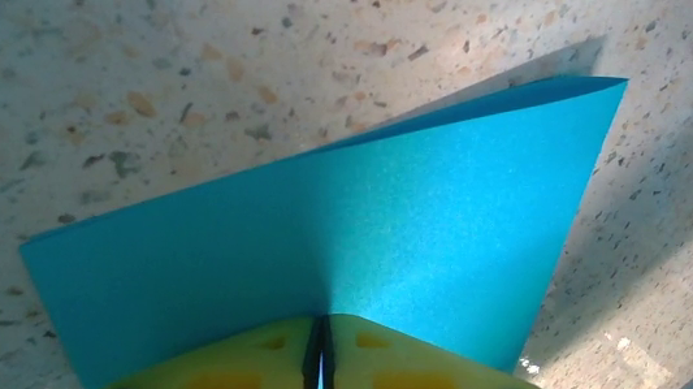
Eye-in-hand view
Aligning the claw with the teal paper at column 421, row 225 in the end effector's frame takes 1.8 centimetres to the right and 2.1 centimetres up.
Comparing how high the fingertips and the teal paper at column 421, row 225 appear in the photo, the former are lower.
